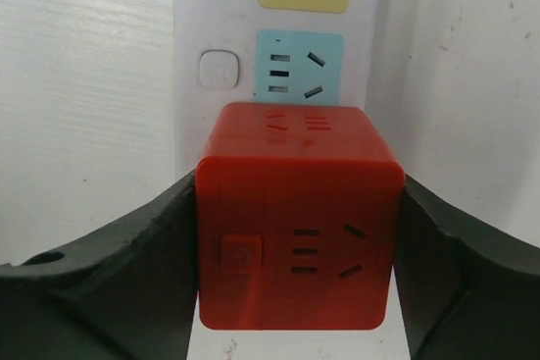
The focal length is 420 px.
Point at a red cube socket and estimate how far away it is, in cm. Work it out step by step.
Location: (300, 178)
Edges: (198, 216), (396, 216)
Span in pixels = 396 - 198 = 198 px
True span ~ 5.5 cm
Depth = focal length * true span / span in pixels = 420 * 5.5 / 198 = 11.7 cm
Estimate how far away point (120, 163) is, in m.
0.202
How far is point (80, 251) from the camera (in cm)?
7.9
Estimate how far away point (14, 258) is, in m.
0.216
